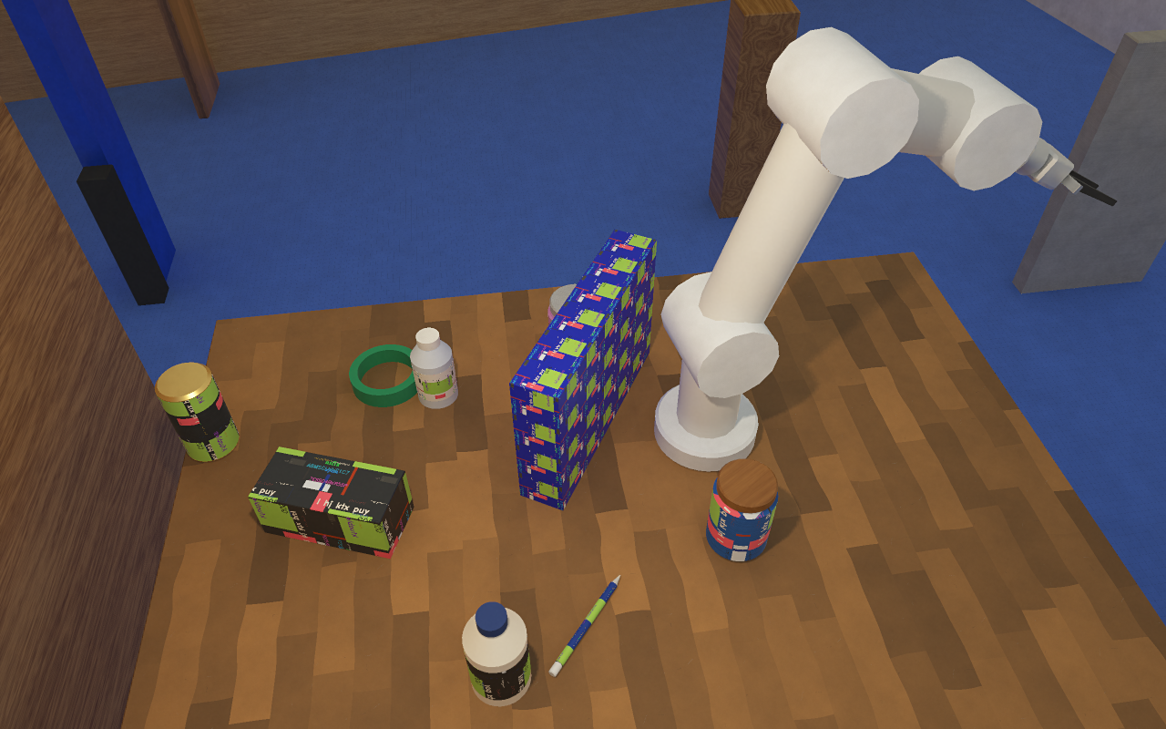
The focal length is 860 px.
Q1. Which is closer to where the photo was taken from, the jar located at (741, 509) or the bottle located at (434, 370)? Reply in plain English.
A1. The jar.

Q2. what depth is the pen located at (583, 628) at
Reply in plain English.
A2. Looks like 0.923 m.

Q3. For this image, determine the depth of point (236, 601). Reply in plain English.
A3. Looks like 0.958 m.

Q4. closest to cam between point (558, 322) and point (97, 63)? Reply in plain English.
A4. Should be point (558, 322).

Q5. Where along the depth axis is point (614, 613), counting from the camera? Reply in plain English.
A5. Point (614, 613) sits about 0.945 m away.

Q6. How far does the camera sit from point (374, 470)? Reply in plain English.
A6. I'd estimate 0.994 m.

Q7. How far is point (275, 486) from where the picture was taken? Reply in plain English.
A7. Around 0.980 m.

